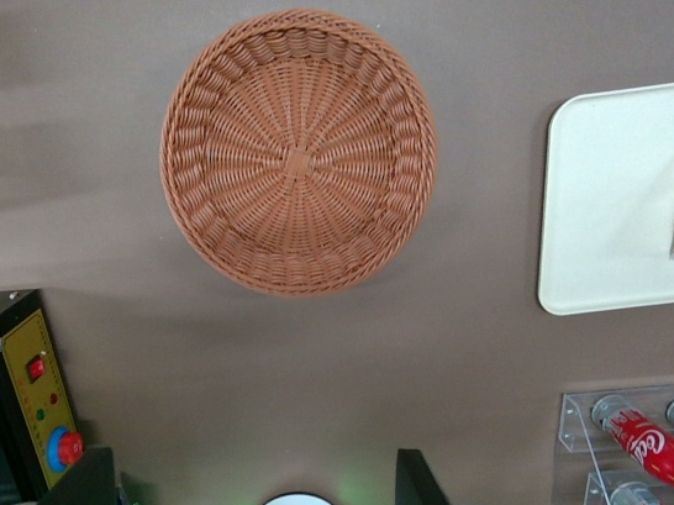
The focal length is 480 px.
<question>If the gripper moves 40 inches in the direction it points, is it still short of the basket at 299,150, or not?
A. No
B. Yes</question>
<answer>A</answer>
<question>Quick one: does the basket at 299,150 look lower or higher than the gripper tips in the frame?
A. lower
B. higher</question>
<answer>B</answer>
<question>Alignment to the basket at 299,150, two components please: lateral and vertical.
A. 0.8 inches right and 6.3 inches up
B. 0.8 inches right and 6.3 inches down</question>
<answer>A</answer>
